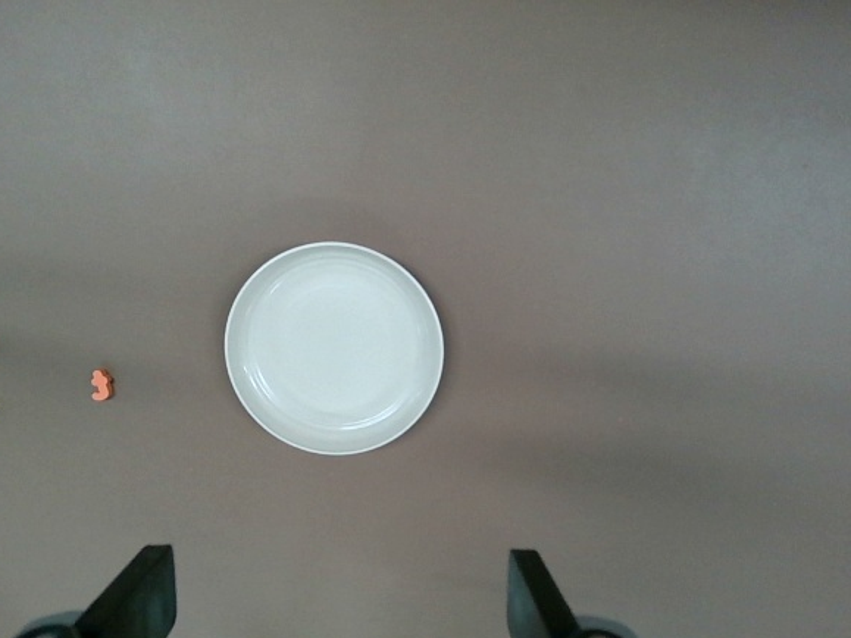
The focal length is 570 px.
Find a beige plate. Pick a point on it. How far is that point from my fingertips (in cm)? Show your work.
Where the fingertips would meet: pixel (346, 562), depth ≈ 16.4 cm
Beige plate: pixel (334, 350), depth ≈ 53.5 cm
Ahead = object depth - fingertip depth = 53.5 - 16.4 = 37.1 cm
Right of the fingertips ≈ -3.6 cm
Down from the fingertips ≈ -6.4 cm
Total distance = √(ahead² + right² + down²) = √(37.1² + (-3.6)² + (-6.4)²) = 37.8 cm
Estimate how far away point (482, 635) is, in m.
0.61
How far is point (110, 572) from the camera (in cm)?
62.0
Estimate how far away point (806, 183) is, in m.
0.48
